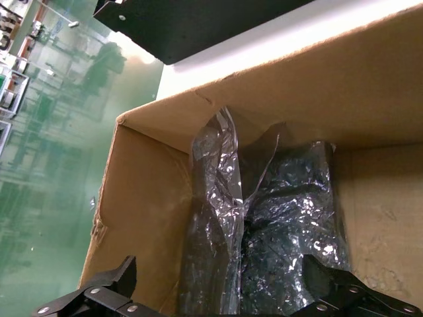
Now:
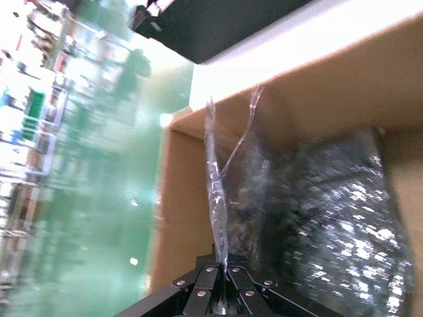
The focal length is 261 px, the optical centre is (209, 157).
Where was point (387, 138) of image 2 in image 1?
[338, 153]
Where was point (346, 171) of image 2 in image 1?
[298, 184]
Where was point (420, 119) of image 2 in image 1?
[368, 138]
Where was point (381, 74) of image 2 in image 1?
[332, 88]
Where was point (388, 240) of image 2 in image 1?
[332, 256]
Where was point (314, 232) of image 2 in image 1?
[262, 245]
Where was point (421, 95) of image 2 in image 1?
[369, 113]
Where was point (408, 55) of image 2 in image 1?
[356, 70]
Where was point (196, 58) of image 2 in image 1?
[165, 58]
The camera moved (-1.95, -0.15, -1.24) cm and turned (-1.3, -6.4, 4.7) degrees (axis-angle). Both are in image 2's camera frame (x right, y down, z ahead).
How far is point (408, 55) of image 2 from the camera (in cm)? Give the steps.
Match in image 1: (356, 70)
Lens distortion: small
Without the rotation = (356, 70) rotated by (1.3, 6.4, -4.7) degrees = (390, 43)
Disparity in x = 390 − 408 = -18 px
Pixels from centre = 390 − 209 = 181 px
Depth = (focal length × move right − pixels from centre × move ahead) / disparity = (261 × (-1.95) − 181 × (-1.24)) / (-18) = (-508.95 − (-224.44)) / (-18) = -284.51 / (-18) = 15.8 cm
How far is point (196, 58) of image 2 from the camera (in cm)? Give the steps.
Match in image 1: (165, 58)
Lens distortion: small
Without the rotation = (165, 58) rotated by (1.3, 6.4, -4.7) degrees = (186, 55)
Disparity in x = 186 − 196 = -10 px
Pixels from centre = 186 − 209 = -23 px
Depth = (focal length × move right − pixels from centre × move ahead) / disparity = (261 × (-1.95) − (-23) × (-1.24)) / (-10) = (-508.95 − 28.52) / (-10) = -537.47 / (-10) = 53.7 cm
